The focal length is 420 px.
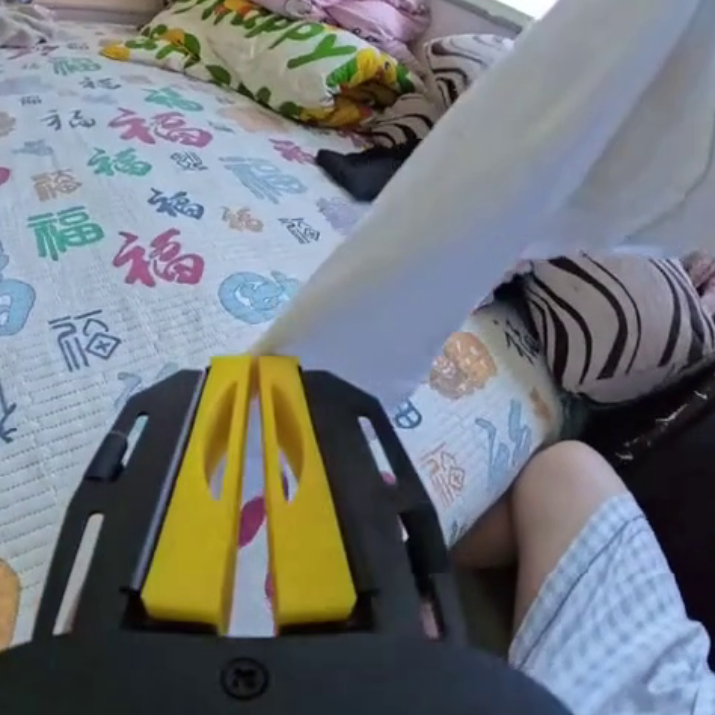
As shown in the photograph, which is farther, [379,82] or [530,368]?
[379,82]

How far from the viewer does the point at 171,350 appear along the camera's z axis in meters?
0.43

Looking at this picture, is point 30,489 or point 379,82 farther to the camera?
point 379,82

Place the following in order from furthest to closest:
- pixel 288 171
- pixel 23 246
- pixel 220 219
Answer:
pixel 288 171, pixel 220 219, pixel 23 246

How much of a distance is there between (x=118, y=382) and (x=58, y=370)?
65 mm

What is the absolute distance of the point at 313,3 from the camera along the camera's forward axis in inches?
41.08

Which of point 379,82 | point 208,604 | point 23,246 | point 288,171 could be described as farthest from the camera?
point 379,82

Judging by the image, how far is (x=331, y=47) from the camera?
104.2 centimetres

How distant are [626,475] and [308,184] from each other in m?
0.83

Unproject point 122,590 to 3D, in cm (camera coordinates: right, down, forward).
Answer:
(-3.6, 3.9, 5.6)

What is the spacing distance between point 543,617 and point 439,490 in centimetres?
19.8

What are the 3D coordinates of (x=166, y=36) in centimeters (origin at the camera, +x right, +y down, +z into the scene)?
(-58.6, -110.3, 109.2)

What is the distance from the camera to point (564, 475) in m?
0.56

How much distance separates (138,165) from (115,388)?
46.2 centimetres

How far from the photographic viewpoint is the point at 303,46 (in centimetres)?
104.5

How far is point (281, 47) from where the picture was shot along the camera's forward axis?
41.49 inches

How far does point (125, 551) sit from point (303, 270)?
1.941 ft

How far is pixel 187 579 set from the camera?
0.198 feet

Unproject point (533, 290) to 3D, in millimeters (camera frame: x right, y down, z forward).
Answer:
(350, -127, 813)

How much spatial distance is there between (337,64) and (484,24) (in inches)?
24.93

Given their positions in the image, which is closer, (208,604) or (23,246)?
(208,604)

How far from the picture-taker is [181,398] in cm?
9.4

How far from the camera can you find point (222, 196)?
664 mm
